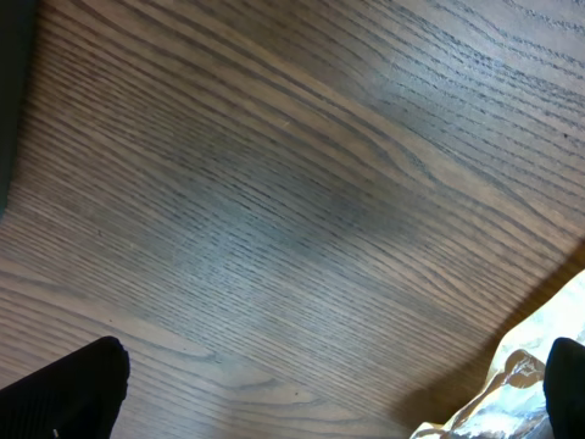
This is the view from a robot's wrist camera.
depth reading for pixel x=412, y=329 (inches): 8.4
distance from camera to pixel x=346, y=240 (inches): 7.8
3D distance between pixel x=412, y=329 and pixel x=187, y=310 (inches): 5.0
